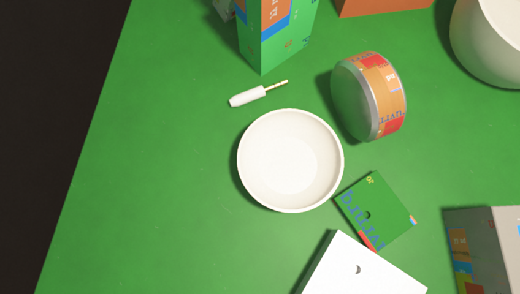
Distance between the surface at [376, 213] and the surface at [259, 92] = 175 mm
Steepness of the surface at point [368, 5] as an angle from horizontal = 90°
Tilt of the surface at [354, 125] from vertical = 0°
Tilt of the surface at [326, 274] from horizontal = 0°
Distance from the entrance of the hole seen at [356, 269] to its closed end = 9 mm
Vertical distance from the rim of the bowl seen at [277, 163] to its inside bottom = 29 mm
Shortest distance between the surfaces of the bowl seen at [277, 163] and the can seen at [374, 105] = 23 mm
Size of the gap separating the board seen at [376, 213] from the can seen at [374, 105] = 32 mm
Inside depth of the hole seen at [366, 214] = 6 mm
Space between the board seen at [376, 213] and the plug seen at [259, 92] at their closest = 132 mm
